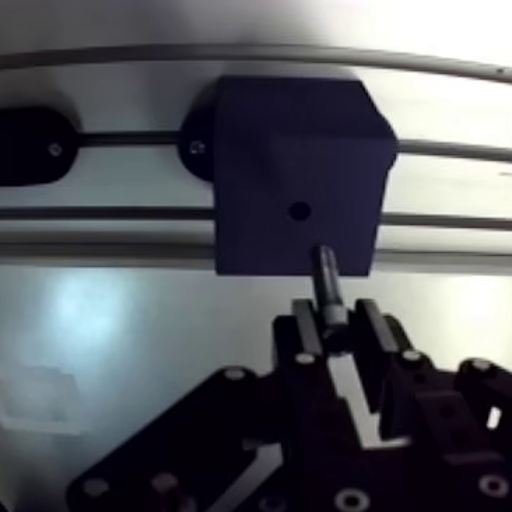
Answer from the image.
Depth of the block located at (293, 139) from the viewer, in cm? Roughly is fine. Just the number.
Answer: 21
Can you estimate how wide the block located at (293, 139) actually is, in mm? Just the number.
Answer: 74
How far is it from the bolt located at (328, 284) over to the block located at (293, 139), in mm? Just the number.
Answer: 64
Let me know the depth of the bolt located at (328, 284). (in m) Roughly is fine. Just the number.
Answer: 0.19
